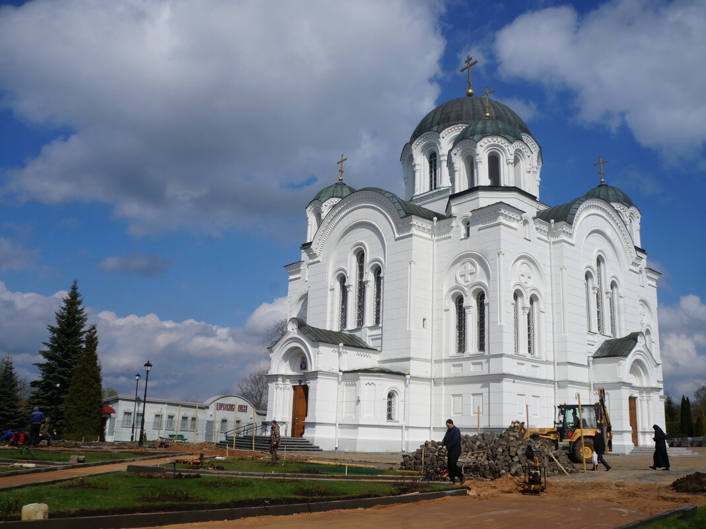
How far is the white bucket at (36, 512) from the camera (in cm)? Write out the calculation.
Opposite edges: (21, 512), (48, 511)
True span ≈ 33.6 cm
Span in pixels = √((48 - 21)² + (512 - 511)²) = 27 px
Focal length ≈ 650 px
Distance = focal length × true span / span in pixels = 650 × 33.6 / 27 = 808.9 cm
